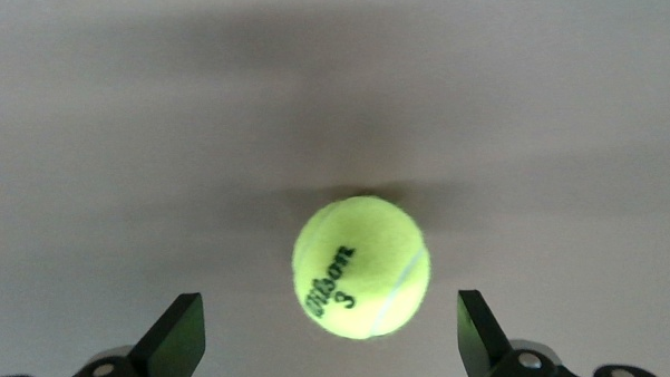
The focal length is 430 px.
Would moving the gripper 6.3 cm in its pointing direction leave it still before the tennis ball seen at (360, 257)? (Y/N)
N
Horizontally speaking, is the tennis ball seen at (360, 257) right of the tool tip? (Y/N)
Y
